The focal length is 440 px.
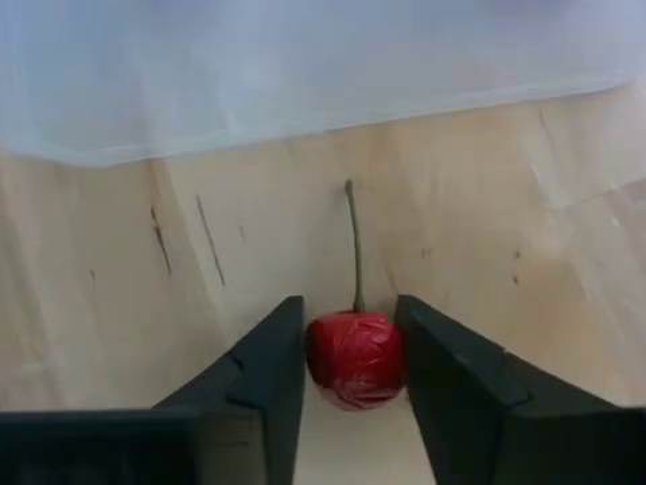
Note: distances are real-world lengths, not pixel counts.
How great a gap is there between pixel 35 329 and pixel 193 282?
43mm

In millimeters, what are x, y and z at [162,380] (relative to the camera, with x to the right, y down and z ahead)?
(-41, 35, 110)

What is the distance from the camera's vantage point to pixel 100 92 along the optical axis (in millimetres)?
117

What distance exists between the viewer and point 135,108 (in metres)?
0.116

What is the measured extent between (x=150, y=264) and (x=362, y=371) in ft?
0.200

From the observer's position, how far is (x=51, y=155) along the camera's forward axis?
0.381ft

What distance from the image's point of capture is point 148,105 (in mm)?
116

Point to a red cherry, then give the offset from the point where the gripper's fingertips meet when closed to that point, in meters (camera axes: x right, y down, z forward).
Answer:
(353, 363), offset (-0.004, 0.007, -0.018)

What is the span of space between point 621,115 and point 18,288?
16.2cm

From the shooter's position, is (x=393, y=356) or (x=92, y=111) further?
(x=92, y=111)

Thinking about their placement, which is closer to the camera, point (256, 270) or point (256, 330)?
point (256, 330)

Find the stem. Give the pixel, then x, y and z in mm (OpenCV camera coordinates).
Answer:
(357, 249), at (9, 2, 111)

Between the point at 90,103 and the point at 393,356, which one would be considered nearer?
the point at 393,356

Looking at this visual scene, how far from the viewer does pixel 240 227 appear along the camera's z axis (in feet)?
0.369

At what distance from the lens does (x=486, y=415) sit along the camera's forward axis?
6.5 cm

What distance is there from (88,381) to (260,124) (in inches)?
3.12

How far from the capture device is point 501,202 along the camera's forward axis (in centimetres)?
11.0

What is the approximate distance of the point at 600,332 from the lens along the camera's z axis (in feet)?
0.350

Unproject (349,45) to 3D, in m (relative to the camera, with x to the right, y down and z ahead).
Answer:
(0.007, -0.052, 0.115)
